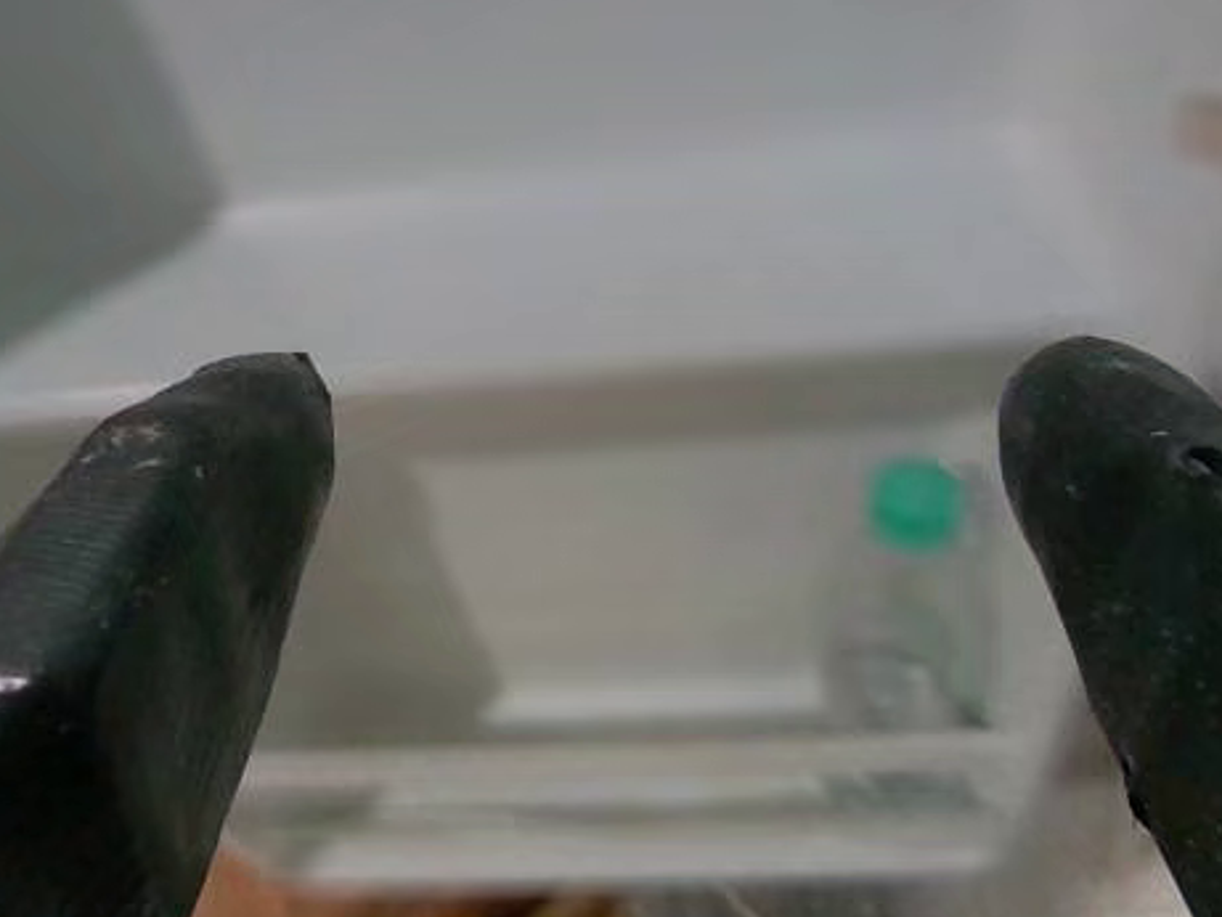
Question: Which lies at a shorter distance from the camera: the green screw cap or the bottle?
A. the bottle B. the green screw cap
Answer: B

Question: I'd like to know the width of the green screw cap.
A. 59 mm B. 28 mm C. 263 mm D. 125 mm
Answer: B

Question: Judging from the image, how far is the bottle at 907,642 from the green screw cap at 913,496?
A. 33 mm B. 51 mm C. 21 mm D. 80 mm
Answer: D

